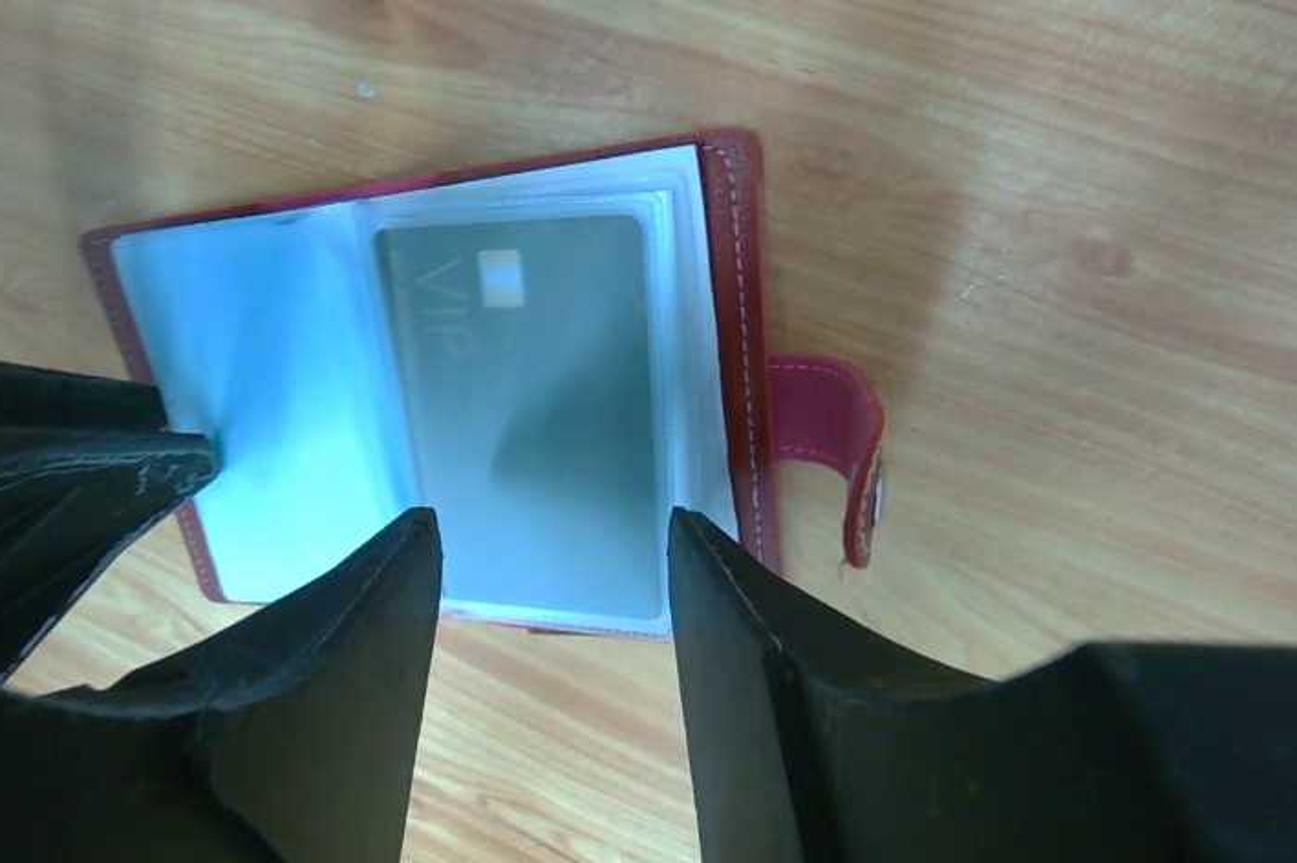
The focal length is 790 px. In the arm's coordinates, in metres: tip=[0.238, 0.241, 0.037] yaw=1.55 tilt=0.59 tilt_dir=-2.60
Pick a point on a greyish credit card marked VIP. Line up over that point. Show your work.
Greyish credit card marked VIP: at (533, 404)
Going straight down, the gripper lands at: (552, 490)
Gap right in the picture ≈ -0.003 m
Gap up in the picture ≈ 0.019 m
Picture right, in the arm's axes = (cos(yaw), sin(yaw)) = (cos(1.55), sin(1.55)) = (0.021, 1.000)
Picture up, in the arm's axes = (-sin(yaw), cos(yaw)) = (-1.000, 0.021)
Move = gap right * picture right + gap up * picture up = -0.003 * (0.021, 1.000) + 0.019 * (-1.000, 0.021) = (-0.019, -0.003) m
Target = tip + move = (0.238, 0.241) + (-0.019, -0.003) = (0.219, 0.238) m
Length of the move = sqrt((-0.019)^2 + (-0.003)^2) = 0.019 m
Already lined up (within 0.02 m)? 0.019 < 0.02, so yes
